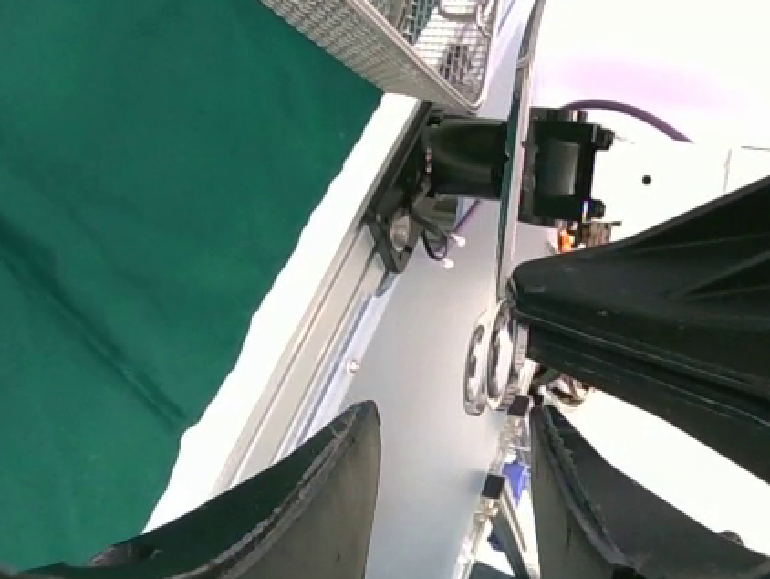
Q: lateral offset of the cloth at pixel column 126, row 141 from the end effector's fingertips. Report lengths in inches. Best guess: 5.4 in to the left.
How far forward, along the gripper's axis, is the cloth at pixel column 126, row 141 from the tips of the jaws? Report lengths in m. 0.152 m or so.
